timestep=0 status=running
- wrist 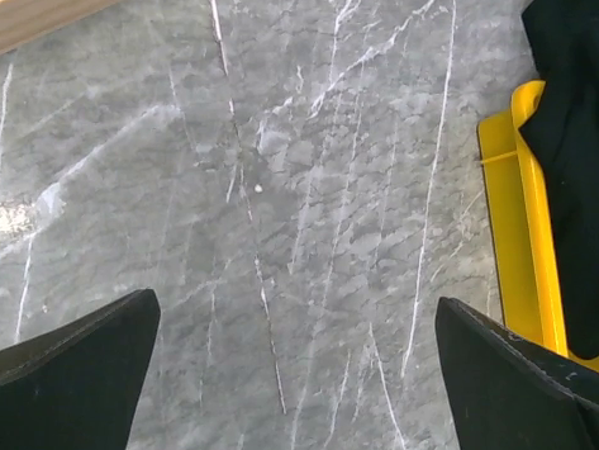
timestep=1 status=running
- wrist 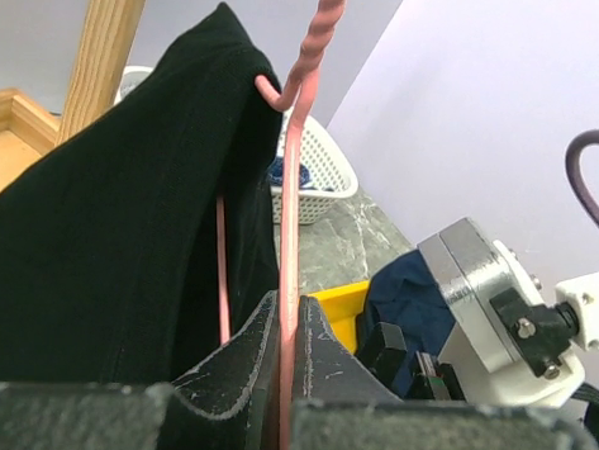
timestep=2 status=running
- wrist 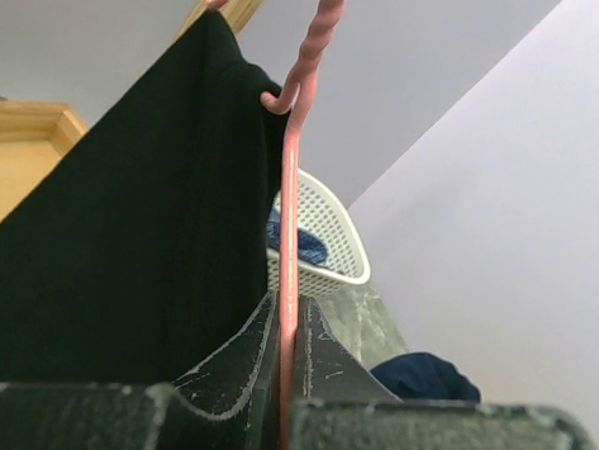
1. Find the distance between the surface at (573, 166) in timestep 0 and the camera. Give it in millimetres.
343 mm
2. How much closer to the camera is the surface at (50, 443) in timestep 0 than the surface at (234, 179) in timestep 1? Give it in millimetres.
101 mm
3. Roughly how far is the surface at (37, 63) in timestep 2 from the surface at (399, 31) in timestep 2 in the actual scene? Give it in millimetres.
510 mm
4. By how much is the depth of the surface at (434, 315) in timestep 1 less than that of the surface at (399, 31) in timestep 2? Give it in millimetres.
115 mm
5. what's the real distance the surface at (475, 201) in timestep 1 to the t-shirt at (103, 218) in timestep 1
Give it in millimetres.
754 mm
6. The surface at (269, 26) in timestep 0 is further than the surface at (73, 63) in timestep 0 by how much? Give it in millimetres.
56 mm
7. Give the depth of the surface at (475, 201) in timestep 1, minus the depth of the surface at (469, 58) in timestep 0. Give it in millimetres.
413 mm
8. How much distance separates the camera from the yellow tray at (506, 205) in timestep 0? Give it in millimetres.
392 mm
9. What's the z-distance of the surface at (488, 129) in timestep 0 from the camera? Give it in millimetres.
407 mm
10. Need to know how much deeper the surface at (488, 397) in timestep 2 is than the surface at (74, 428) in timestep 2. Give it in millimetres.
754 mm
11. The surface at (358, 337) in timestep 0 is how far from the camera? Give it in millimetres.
351 mm
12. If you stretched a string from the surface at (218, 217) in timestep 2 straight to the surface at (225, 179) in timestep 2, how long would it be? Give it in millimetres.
14 mm
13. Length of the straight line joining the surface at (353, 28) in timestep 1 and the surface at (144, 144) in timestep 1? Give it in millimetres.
793 mm
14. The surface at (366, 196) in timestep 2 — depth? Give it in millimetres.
1032 mm
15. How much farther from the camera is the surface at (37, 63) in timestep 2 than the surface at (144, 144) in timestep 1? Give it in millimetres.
443 mm
